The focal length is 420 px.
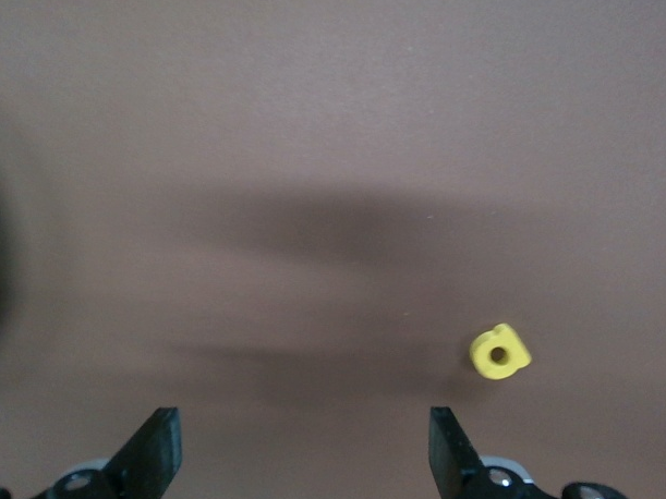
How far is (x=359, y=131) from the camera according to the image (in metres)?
0.20

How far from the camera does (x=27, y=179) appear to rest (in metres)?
0.21

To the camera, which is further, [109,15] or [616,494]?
[109,15]

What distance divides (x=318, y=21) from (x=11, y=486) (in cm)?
30.9

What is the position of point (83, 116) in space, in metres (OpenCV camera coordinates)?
(-0.119, -0.063, 0.200)

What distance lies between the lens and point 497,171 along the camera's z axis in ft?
0.66

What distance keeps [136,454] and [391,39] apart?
7.33 inches

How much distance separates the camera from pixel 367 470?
23.7 cm

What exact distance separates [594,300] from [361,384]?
5.00 inches

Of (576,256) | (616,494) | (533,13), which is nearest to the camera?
(616,494)

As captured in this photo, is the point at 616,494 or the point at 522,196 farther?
the point at 522,196

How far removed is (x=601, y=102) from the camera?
19.2 centimetres

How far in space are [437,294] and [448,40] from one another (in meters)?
0.12

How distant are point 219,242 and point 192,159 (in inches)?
1.65

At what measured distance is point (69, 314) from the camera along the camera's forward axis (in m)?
0.22

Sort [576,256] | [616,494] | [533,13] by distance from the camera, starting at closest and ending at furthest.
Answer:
[616,494] < [533,13] < [576,256]

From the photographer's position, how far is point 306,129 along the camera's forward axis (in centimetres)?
19.8

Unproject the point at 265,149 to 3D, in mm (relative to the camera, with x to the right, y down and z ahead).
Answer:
(-32, -47, 201)

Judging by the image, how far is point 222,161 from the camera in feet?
0.67

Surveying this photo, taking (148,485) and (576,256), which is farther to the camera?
(576,256)

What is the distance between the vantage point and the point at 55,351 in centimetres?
22.6

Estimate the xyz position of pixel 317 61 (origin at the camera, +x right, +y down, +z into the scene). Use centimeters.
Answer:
(-0.7, -8.5, 19.2)

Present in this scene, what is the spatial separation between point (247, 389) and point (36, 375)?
118 millimetres
